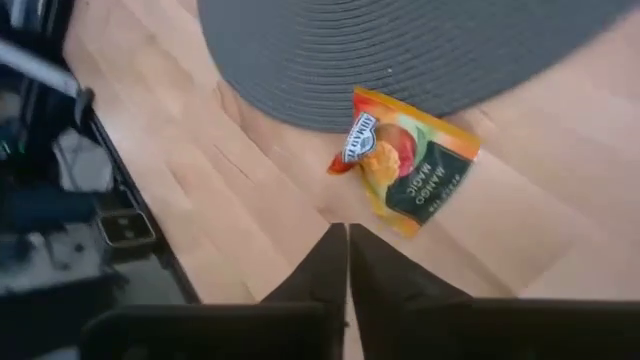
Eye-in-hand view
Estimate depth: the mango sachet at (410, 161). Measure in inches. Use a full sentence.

The camera is separated from the mango sachet at (410, 161) by 6.8 inches.

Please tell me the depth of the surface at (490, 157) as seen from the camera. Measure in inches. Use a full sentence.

Looking through the camera, the surface at (490, 157) is about 6.3 inches away.

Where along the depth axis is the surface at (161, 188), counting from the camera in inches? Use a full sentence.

In camera coordinates, the surface at (161, 188) has a depth of 13.3 inches.

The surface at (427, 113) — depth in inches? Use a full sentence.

The camera is separated from the surface at (427, 113) by 6.9 inches.

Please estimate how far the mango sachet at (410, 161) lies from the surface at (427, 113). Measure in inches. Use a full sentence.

The straight-line distance between the mango sachet at (410, 161) and the surface at (427, 113) is 1.1 inches.

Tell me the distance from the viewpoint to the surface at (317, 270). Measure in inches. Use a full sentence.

Measured from the camera, the surface at (317, 270) is 2.8 inches away.

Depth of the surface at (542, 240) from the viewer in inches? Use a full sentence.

The photo places the surface at (542, 240) at a depth of 5.7 inches.

